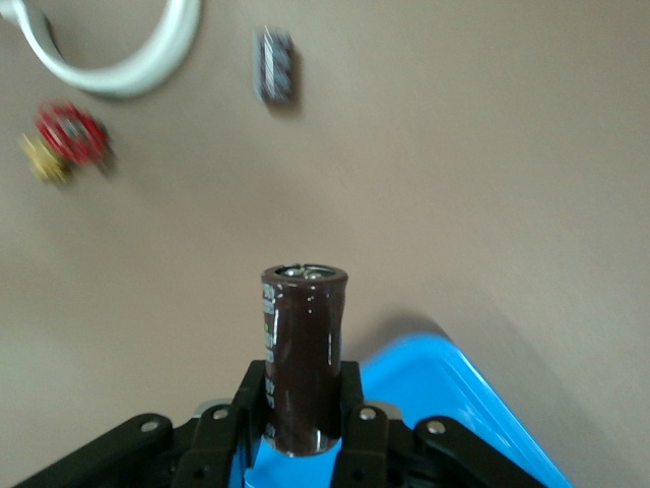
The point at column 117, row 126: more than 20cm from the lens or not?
Yes

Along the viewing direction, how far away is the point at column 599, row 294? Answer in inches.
Approx. 11.6in

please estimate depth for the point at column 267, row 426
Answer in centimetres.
Approx. 13.5cm

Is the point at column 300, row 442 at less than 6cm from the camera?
No

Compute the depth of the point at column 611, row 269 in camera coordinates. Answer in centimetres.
Approx. 29.1cm

